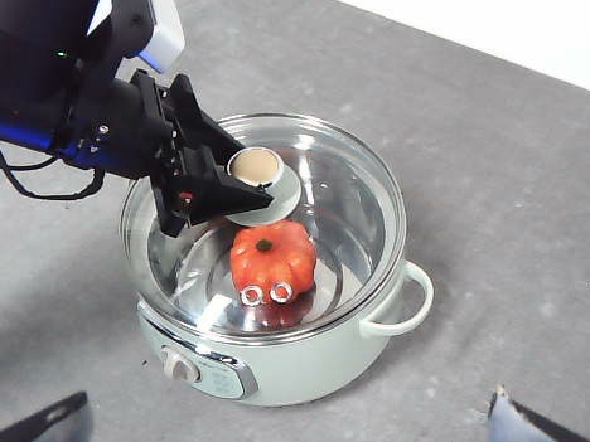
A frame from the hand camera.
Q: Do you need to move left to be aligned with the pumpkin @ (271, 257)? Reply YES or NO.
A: YES
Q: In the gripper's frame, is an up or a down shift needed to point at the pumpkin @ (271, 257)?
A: down
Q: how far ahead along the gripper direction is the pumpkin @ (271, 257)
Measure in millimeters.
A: approximately 358 mm
